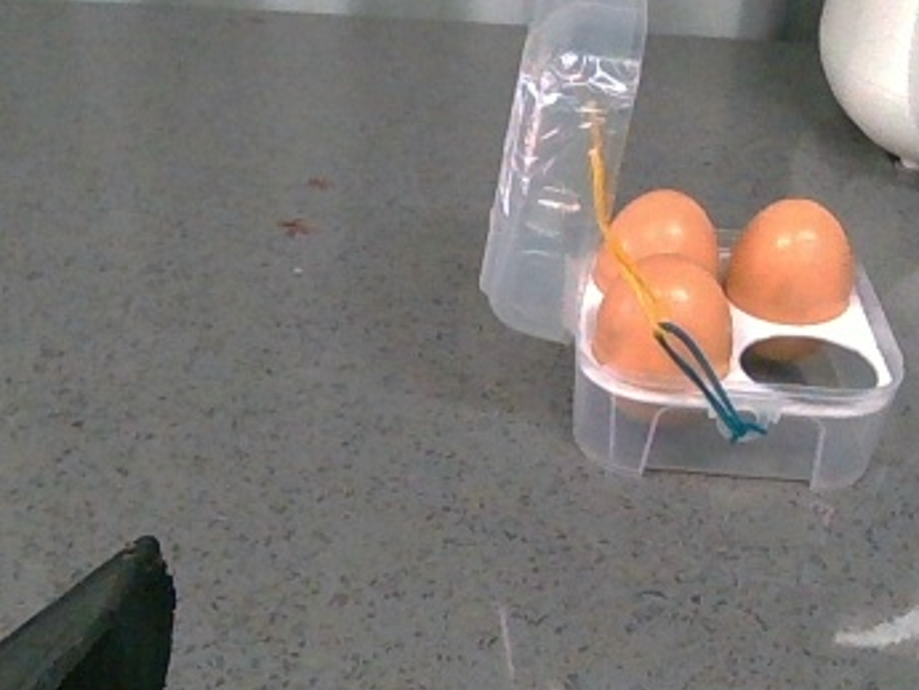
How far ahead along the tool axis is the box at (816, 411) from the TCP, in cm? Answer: Close to 18.2 cm.
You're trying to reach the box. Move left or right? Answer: Right, judging by the image.
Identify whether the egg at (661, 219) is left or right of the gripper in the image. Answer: Should be right.
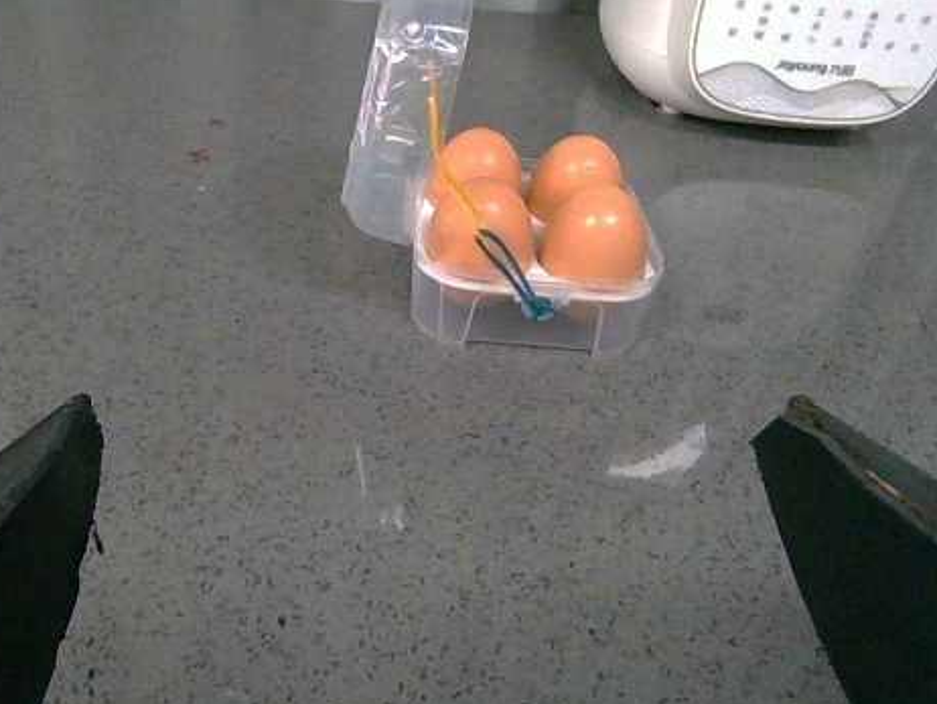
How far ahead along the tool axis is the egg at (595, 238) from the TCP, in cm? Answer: Close to 19.1 cm.
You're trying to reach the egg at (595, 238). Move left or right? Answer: Right, judging by the image.
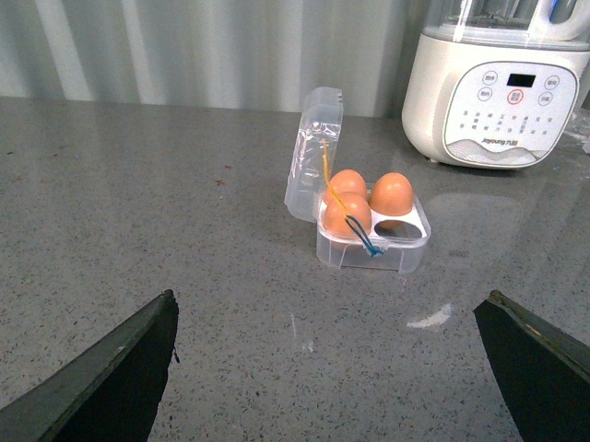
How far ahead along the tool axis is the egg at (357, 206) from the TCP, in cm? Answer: Close to 19.9 cm.
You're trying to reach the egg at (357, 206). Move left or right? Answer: Right, judging by the image.
